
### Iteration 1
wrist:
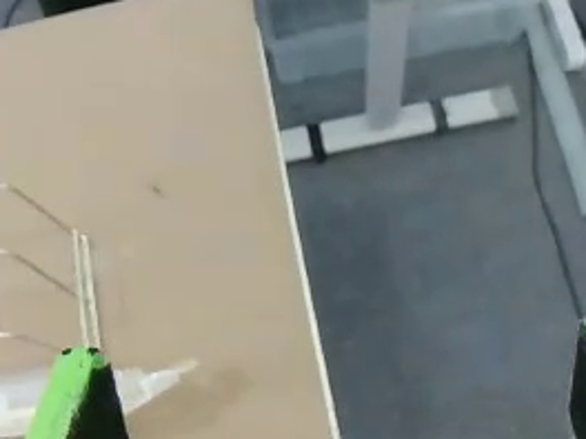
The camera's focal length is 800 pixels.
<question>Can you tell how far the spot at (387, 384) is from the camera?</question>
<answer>1.31 metres</answer>
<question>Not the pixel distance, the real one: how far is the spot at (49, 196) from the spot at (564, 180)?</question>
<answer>1.12 metres</answer>
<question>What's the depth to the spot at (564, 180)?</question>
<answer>1.40 metres</answer>
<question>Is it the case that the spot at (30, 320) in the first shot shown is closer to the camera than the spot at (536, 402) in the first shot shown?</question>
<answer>Yes</answer>

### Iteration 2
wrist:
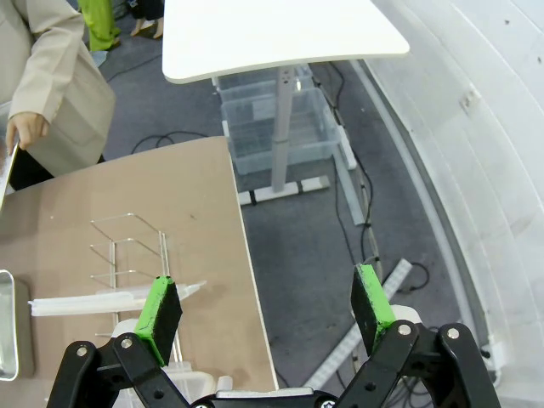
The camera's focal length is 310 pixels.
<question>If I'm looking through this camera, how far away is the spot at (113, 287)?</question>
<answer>0.42 metres</answer>
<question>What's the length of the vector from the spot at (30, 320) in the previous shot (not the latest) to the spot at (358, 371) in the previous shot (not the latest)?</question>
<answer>0.92 metres</answer>
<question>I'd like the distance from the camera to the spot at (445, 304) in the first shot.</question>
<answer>1.34 metres</answer>
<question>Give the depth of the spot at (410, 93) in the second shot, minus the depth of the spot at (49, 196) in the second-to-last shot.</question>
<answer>0.97 metres</answer>
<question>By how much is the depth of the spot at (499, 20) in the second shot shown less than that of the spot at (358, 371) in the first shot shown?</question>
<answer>0.60 metres</answer>
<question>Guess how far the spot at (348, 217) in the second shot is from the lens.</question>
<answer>1.43 metres</answer>
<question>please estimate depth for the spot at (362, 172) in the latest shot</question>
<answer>1.53 metres</answer>
